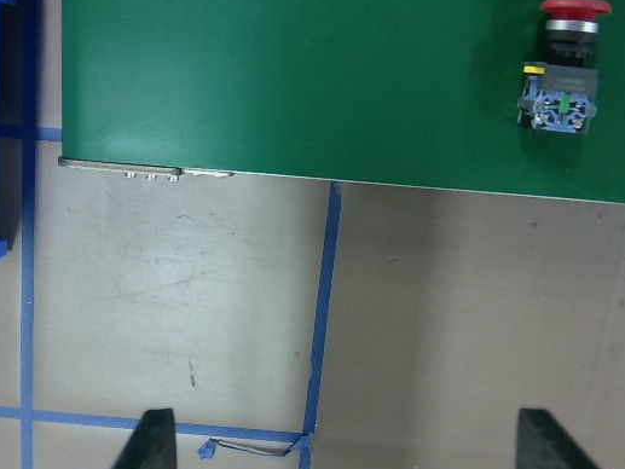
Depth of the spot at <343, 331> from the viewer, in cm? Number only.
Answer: 46.8
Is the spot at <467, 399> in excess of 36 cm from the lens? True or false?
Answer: True.
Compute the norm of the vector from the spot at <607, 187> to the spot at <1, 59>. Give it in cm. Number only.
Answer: 44.2
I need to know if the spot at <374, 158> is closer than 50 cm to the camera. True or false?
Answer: True.
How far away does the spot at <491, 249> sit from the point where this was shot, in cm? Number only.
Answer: 45.4
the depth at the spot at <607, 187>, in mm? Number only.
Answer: 372
